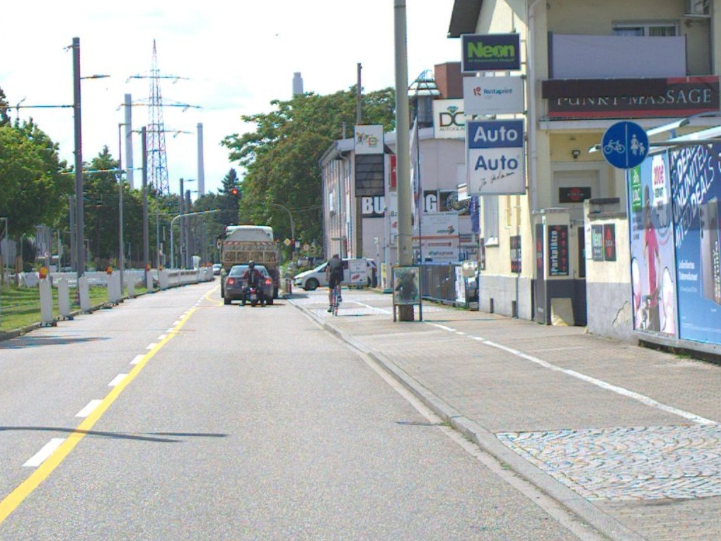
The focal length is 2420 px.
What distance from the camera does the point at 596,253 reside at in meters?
48.4

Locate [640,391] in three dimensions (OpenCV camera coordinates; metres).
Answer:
(2.90, 1.24, 25.21)

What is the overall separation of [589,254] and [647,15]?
6902 millimetres

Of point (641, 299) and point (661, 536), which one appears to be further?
point (641, 299)

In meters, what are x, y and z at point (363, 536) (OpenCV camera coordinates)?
(0.02, 1.48, 13.56)

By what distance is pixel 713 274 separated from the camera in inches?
1278

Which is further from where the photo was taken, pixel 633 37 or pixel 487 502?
pixel 633 37

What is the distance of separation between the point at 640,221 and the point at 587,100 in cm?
1253

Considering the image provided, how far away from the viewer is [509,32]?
169 feet

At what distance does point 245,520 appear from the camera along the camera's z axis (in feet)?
46.7

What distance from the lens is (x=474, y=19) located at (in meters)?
62.7

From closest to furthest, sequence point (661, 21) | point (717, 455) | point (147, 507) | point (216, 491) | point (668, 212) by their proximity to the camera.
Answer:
point (147, 507) → point (216, 491) → point (717, 455) → point (668, 212) → point (661, 21)

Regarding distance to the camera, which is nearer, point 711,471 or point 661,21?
point 711,471

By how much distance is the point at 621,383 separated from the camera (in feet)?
86.8

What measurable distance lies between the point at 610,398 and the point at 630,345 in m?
9.51

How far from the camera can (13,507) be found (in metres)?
14.6

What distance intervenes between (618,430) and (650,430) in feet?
1.07

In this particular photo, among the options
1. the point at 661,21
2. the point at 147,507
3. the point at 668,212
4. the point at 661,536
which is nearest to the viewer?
the point at 661,536

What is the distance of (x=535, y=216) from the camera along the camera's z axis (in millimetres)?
54452

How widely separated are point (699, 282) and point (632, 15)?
19560mm

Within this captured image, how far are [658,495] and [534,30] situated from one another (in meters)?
36.3

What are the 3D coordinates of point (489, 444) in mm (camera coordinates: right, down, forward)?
(1071, 1433, 20139)

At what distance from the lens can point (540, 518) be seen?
14.5m
